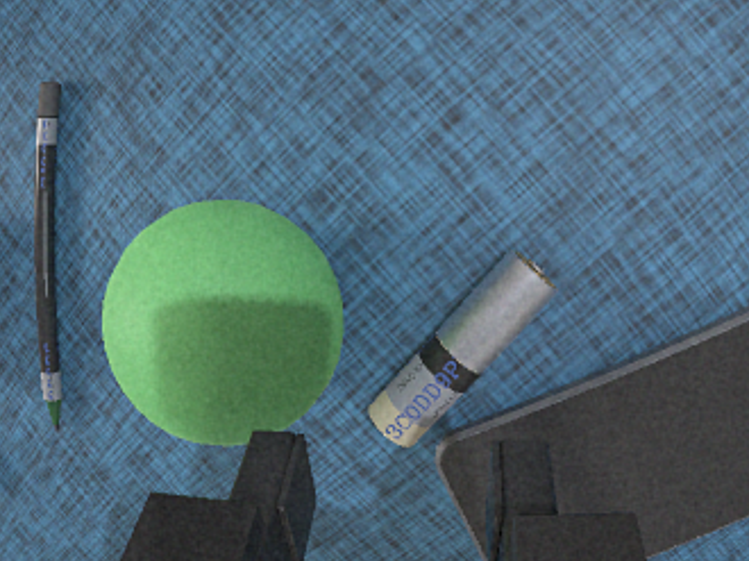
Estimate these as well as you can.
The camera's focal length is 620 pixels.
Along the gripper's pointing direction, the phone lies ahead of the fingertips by 5.1 centimeters.
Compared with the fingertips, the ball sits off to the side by 4.0 centimeters left.
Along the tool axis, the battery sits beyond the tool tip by 5.5 centimeters.
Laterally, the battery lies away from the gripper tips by 1.3 centimeters right.
